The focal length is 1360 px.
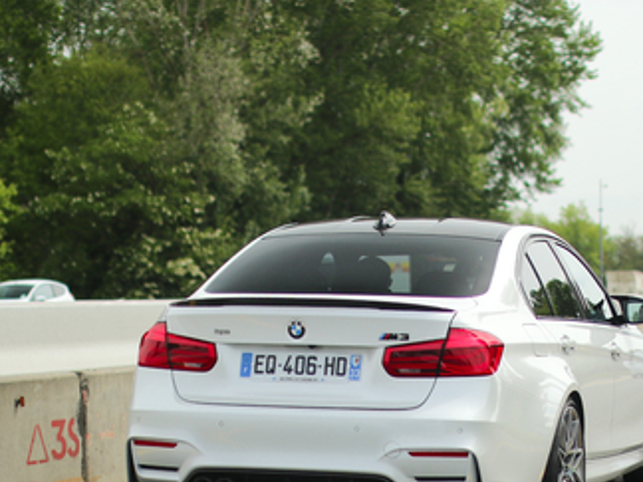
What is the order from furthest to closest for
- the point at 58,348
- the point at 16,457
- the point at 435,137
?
the point at 435,137, the point at 58,348, the point at 16,457

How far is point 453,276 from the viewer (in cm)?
662

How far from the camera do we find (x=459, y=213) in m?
48.5

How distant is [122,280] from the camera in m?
37.9

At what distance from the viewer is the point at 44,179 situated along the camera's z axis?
5067 cm

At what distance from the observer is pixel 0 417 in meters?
7.92

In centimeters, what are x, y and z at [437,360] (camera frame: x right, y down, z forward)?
(51, 53, 603)

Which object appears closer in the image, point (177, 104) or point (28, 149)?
point (177, 104)

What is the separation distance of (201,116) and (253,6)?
4.50 meters

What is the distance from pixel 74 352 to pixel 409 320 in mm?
9603

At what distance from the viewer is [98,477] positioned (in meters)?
8.67

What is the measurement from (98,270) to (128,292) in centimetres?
220

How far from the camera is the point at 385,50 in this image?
46.0 meters

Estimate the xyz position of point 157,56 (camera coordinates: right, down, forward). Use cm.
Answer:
(-462, -523, 3923)

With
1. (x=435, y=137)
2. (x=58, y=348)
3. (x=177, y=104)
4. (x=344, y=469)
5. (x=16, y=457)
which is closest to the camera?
(x=344, y=469)

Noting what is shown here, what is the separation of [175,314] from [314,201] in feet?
126

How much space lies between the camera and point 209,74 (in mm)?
36694

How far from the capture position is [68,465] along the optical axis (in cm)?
842

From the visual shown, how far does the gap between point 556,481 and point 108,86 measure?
129 ft

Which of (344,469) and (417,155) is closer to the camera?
(344,469)

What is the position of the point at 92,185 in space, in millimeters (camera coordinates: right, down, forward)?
(-6440, -1566, 39208)

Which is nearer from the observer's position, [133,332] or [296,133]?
[133,332]

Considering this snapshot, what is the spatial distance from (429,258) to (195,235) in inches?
1217
